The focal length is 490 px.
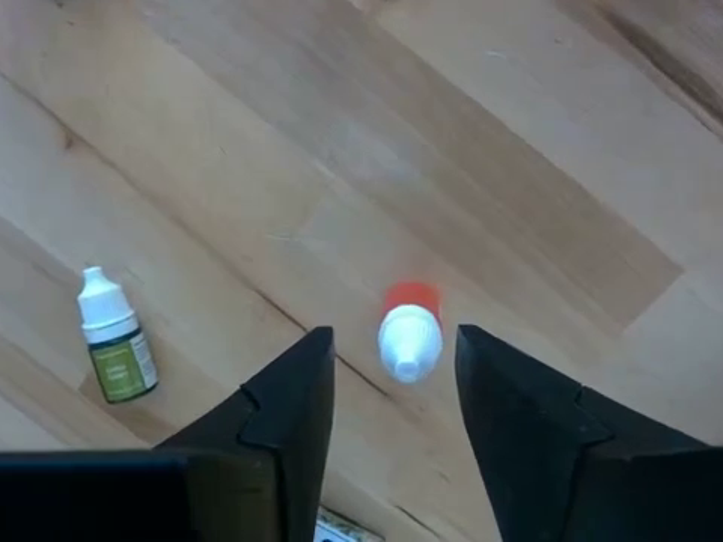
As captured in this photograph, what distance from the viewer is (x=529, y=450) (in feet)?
0.24

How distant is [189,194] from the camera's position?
170 mm

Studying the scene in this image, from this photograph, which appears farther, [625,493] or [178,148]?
[178,148]

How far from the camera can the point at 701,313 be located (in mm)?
153

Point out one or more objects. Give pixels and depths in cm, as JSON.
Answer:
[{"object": "green-labelled bottle", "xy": [115, 350], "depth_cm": 17.1}]

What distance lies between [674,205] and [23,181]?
0.729 ft

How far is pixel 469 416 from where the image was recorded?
0.10 meters

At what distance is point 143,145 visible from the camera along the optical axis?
0.551 feet

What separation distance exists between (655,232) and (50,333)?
0.22m

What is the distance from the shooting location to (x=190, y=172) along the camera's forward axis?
6.61 inches

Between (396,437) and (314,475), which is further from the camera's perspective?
(396,437)

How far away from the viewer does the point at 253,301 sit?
17.7 cm

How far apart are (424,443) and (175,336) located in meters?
0.10

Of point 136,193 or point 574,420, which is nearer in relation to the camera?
point 574,420

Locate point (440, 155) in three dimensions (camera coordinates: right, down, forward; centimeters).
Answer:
(2.5, -3.6, 15.3)

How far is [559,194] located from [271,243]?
0.10m

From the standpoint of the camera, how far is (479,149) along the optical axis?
0.494 feet

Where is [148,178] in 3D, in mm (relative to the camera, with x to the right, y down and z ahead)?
(-75, -32, 171)
